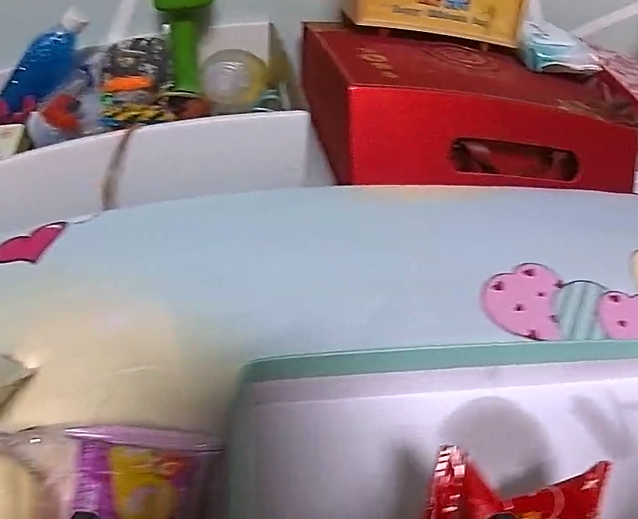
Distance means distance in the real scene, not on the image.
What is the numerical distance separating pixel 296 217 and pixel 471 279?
119mm

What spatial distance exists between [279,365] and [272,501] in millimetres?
57

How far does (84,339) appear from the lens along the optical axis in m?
0.231

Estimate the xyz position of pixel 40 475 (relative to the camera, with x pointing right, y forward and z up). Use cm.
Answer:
(-11.1, 15.1, -7.9)

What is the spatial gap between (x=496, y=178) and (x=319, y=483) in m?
0.344

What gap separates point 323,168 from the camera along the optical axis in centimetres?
46.6

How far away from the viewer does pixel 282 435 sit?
0.195 m

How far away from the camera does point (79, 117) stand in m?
0.453

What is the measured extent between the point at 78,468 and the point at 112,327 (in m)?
0.102

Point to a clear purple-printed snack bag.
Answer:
(136, 496)

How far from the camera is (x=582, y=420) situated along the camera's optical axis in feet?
0.677

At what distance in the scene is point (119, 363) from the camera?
0.729 ft

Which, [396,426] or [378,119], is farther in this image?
[378,119]

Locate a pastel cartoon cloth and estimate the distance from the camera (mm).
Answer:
(292, 271), 277 mm

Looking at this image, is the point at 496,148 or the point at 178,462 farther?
the point at 496,148

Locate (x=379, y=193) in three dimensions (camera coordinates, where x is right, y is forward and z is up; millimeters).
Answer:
(44, 346, 49)

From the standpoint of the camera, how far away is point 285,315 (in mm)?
252

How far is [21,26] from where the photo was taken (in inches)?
19.70

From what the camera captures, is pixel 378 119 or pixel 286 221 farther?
pixel 378 119
